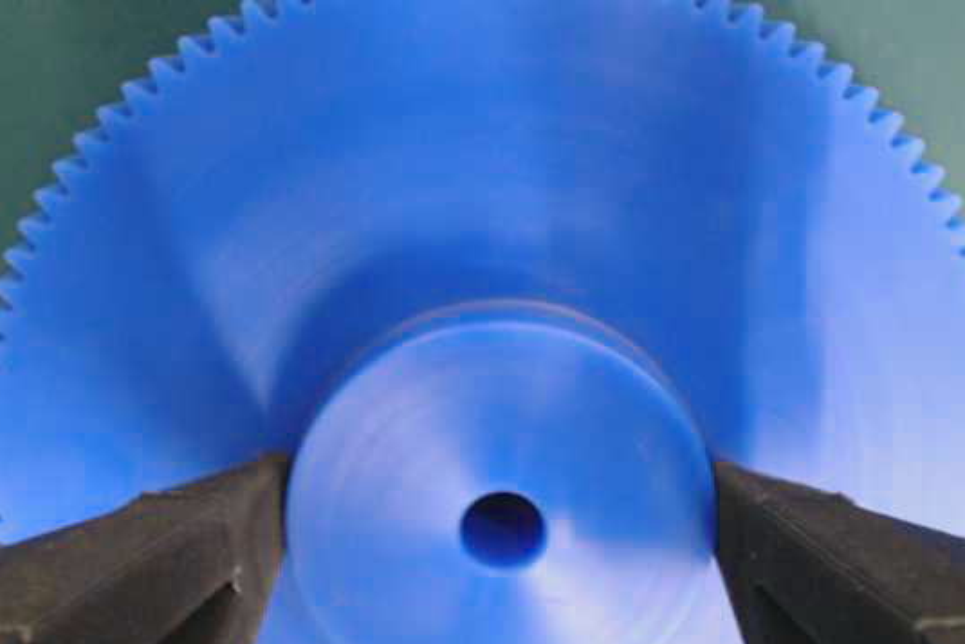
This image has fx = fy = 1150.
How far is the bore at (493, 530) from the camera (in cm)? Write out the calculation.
Actual span ≈ 1.3 cm
Opposite edges: (460, 530), (545, 530)
Span in pixels = 545 - 460 = 85 px
Depth = focal length * actual span / span in pixels = 1150 * 1.3 / 85 = 17.6 cm
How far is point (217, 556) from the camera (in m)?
0.138
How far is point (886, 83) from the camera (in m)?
0.170
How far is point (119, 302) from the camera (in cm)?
16.3
